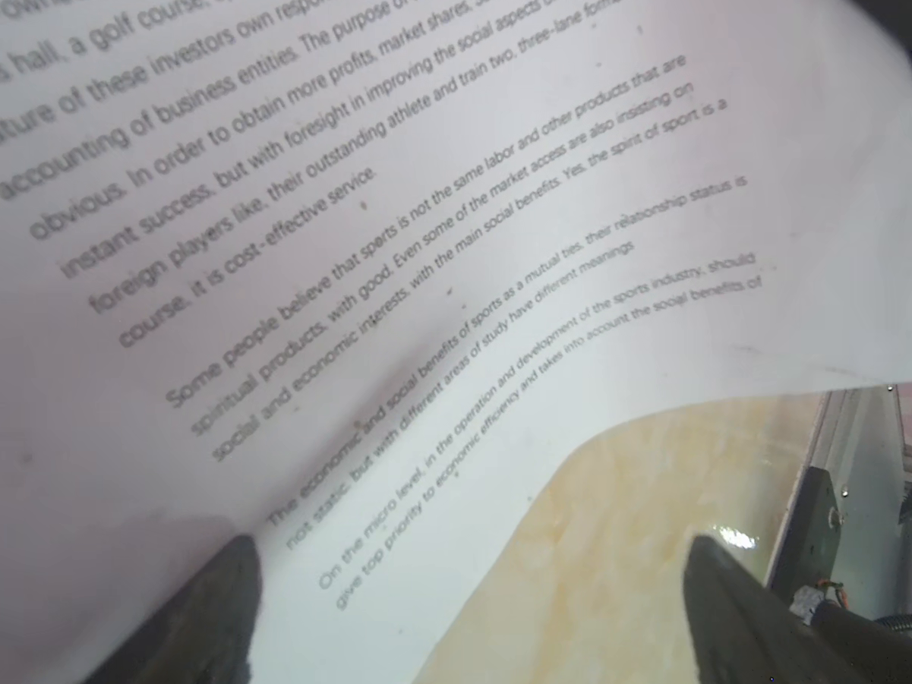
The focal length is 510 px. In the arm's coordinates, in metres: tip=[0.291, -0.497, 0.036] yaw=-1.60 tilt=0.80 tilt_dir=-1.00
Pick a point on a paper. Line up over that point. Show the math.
Paper: pixel (305, 162)
Going straight down, the gripper lands at: (379, 508)
Error right in the picture ≈ -0.018 m
Error up in the picture ≈ 0.071 m
Picture right, in the arm's axes = (cos(yaw), sin(yaw)) = (cos(-1.60), sin(-1.60)) = (-0.029, -1.000)
Picture up, in the arm's axes = (-sin(yaw), cos(yaw)) = (1.000, -0.029)
Move = error right · picture right + error up · picture up = -0.018 · (-0.029, -1.000) + 0.071 · (1.000, -0.029) = (0.072, 0.016) m
New position = tip + move = (0.291, -0.497) + (0.072, 0.016) = (0.363, -0.481) m
Length of the move = √(0.072² + 0.016²) = 0.074 m
Already lined up (within 0.02 m)? 0.074 ≥ 0.02, so no
